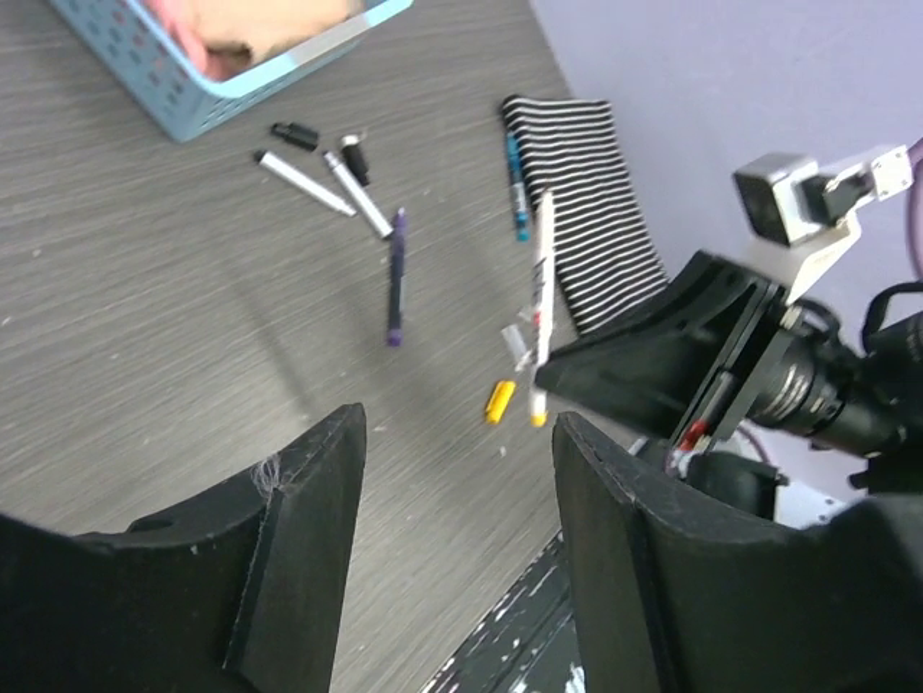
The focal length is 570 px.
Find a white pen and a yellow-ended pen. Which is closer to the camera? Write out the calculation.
White pen: at (267, 159), depth ≈ 40.9 cm
Yellow-ended pen: at (505, 389), depth ≈ 50.5 cm
Depths: 40.9 < 50.5
Answer: white pen
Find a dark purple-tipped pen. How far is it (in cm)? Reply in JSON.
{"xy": [398, 238], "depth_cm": 47.0}
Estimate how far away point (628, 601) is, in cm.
7.7
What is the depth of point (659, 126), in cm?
68.8
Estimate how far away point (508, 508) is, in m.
0.490
